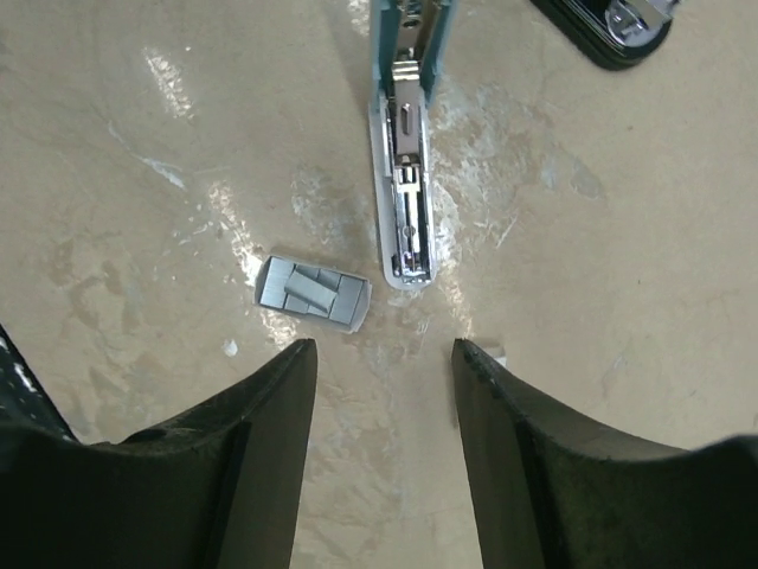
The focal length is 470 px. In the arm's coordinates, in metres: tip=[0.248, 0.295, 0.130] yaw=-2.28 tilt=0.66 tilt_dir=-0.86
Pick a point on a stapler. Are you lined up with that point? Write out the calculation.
Stapler: pixel (409, 29)
Spot straight below the gripper: (363, 280)
Offset right in the image ~ 0.014 m
Offset up in the image ~ 0.105 m
Image right, in the arm's axes = (cos(yaw), sin(yaw)) = (cos(-2.28), sin(-2.28)) = (-0.651, -0.759)
Image up, in the arm's axes = (-sin(yaw), cos(yaw)) = (0.759, -0.651)
Move = offset right * image right + offset up * image up = 0.014 * (-0.651, -0.759) + 0.105 * (0.759, -0.651) = (0.071, -0.079) m
New position = tip + move = (0.248, 0.295) + (0.071, -0.079) = (0.319, 0.216) m
Length of the move = sqrt(0.071**2 + (-0.079)**2) = 0.106 m
Lined up (within 0.02 m)? 0.106 >= 0.02, so no
